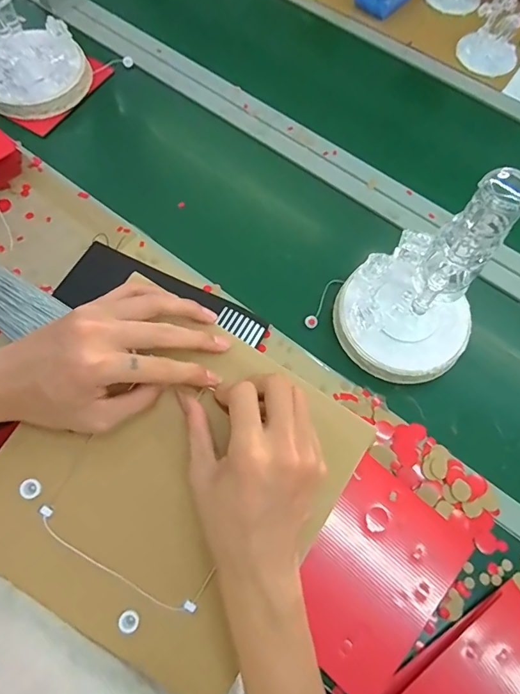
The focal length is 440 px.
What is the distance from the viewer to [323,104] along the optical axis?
123.0cm

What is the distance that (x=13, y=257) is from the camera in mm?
768

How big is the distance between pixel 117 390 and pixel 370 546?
1.323 feet

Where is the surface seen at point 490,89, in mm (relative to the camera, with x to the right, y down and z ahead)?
(495, -550, 917)

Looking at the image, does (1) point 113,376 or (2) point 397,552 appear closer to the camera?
(1) point 113,376

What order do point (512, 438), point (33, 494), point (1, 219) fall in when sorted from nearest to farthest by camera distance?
1. point (33, 494)
2. point (512, 438)
3. point (1, 219)

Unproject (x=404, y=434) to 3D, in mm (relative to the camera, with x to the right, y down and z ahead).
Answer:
(214, 129, 650)

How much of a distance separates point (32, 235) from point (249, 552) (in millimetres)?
719

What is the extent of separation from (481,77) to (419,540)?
937 millimetres

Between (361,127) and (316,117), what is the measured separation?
0.459ft

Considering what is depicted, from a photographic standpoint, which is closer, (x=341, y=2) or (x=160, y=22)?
(x=341, y=2)

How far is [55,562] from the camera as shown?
30.8 centimetres

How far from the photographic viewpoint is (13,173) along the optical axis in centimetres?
80.3

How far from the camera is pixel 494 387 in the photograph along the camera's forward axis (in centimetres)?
70.1

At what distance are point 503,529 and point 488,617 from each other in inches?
4.43

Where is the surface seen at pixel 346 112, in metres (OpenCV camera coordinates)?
(0.244, -0.653, 1.212)

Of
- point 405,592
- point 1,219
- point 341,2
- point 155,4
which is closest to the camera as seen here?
point 405,592

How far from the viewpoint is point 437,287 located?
0.510m

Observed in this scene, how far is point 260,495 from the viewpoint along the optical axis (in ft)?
0.850

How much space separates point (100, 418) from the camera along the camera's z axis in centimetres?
29.1

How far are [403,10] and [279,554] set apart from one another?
1.225m

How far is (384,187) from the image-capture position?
2.657ft

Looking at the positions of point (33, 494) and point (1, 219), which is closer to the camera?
point (33, 494)
